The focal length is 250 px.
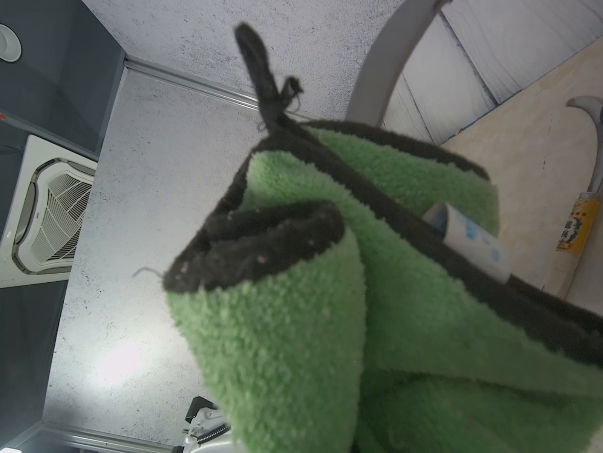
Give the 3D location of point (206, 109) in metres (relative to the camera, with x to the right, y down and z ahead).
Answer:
(-0.273, -0.312, 0.767)

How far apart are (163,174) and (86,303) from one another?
38.3cm

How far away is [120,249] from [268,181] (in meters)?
0.824

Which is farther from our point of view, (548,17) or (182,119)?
(182,119)

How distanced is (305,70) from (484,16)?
347mm

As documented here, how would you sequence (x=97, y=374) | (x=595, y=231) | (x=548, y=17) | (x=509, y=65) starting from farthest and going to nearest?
(x=97, y=374)
(x=509, y=65)
(x=548, y=17)
(x=595, y=231)

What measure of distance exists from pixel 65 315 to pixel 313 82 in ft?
2.820

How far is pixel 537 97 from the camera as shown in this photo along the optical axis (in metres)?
0.402

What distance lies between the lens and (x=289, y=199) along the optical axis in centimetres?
6.1

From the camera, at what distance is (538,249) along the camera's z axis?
331 millimetres

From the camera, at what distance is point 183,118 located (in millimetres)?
760

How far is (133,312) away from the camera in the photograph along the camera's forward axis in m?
0.714

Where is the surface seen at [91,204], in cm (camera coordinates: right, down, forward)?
(-56.9, -5.5, 72.4)

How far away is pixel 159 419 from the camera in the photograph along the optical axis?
0.700m

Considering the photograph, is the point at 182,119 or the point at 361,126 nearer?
the point at 361,126

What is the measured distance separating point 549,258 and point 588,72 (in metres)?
0.240

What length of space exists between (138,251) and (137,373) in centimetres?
31.1

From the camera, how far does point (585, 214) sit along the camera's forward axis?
273mm

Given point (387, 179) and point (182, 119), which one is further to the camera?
point (182, 119)

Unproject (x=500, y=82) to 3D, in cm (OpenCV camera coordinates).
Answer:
(37.0, -24.7, 46.5)

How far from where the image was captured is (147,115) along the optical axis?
29.63 inches

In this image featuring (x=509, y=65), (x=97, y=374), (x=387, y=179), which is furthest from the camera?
(x=97, y=374)

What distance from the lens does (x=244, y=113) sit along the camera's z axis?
0.776 m
